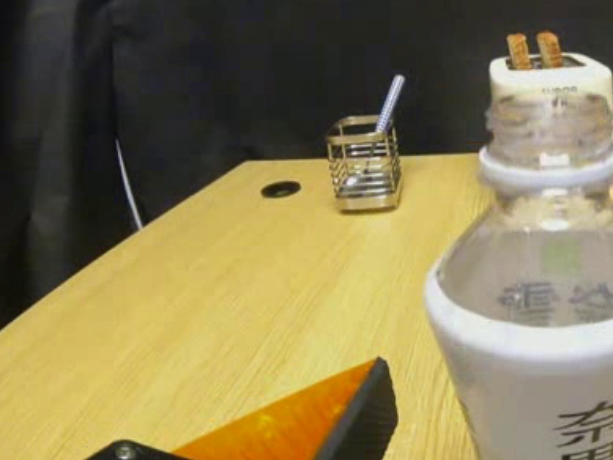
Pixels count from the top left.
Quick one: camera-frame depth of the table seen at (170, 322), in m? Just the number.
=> 0.43
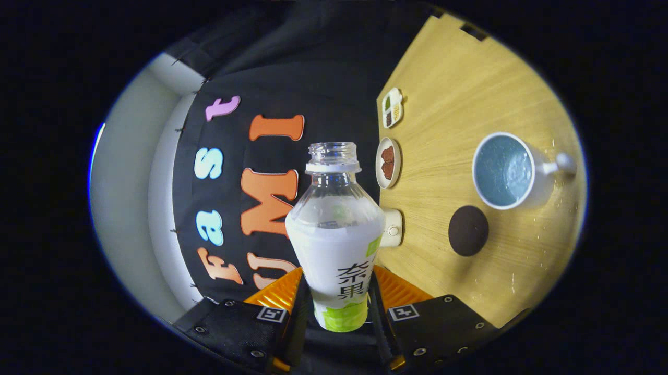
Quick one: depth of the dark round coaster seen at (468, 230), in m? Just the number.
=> 0.22
